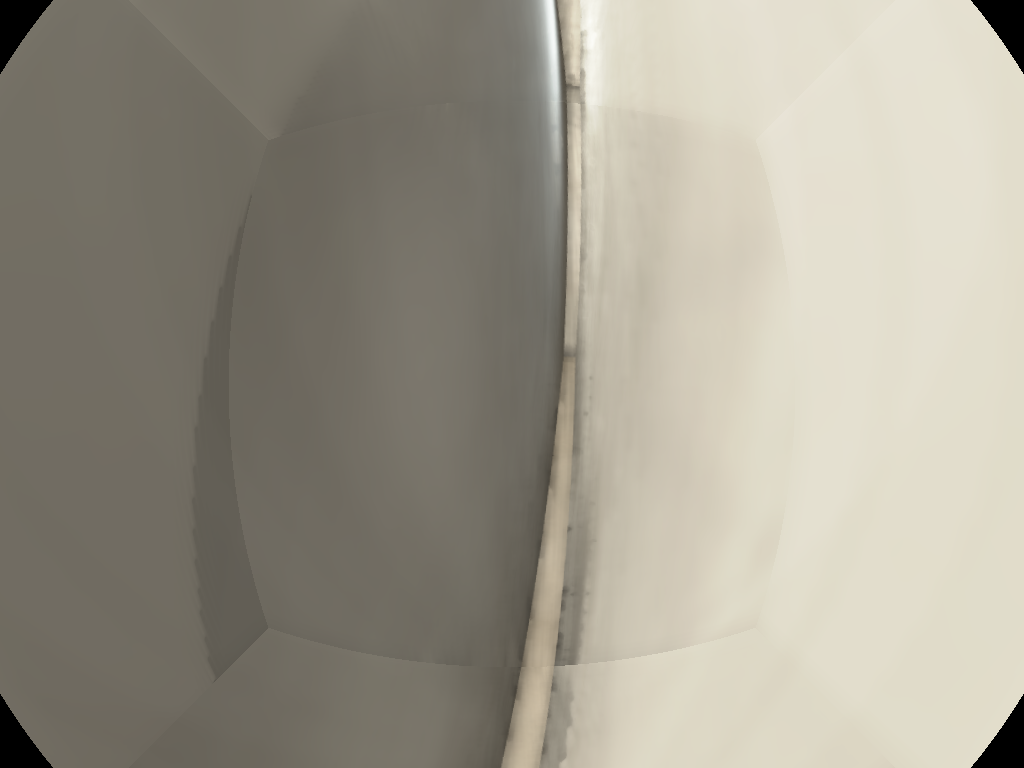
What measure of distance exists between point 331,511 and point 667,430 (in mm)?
138

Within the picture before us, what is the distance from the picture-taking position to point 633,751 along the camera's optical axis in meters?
0.091

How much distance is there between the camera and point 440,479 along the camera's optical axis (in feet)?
0.506

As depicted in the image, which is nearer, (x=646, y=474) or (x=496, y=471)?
(x=646, y=474)

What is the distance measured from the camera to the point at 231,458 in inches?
1.83

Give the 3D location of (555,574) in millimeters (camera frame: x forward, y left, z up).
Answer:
(1196, -160, -701)

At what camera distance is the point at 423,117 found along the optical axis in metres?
0.101

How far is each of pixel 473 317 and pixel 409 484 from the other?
102 mm

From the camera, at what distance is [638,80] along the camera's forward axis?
183mm

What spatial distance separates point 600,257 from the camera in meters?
0.598

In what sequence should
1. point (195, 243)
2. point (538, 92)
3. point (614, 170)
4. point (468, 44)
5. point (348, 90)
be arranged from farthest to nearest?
point (538, 92)
point (614, 170)
point (468, 44)
point (348, 90)
point (195, 243)

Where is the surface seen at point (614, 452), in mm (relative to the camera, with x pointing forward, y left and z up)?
(319, -94, -63)

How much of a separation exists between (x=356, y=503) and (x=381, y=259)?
0.221 ft

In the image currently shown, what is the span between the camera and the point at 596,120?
610 millimetres

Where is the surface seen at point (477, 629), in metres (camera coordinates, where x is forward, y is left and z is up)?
(0.242, 0.028, -0.197)

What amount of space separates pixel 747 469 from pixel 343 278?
109mm

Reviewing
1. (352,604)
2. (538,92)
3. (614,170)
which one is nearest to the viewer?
(352,604)

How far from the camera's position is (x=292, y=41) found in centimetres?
3.8

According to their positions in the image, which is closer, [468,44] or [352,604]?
[352,604]

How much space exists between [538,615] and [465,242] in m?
1.225

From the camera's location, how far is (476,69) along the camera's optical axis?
145 mm

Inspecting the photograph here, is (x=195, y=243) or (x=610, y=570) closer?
(x=195, y=243)

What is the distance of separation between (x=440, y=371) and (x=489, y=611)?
261 mm
